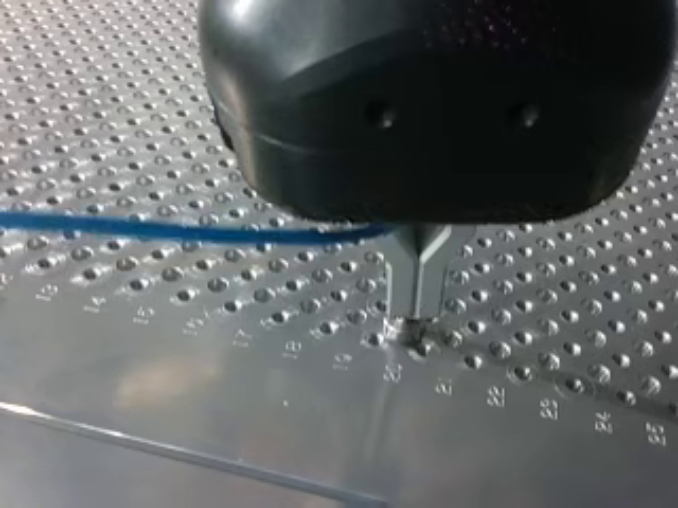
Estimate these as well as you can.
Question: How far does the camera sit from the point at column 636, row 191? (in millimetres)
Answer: 363 millimetres.

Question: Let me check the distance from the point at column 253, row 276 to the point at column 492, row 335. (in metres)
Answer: 0.105 metres.

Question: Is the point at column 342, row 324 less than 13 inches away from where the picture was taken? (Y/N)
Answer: Y.

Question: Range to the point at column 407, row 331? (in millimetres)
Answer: 259 millimetres.

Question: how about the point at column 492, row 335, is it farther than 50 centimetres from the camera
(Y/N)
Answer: N.

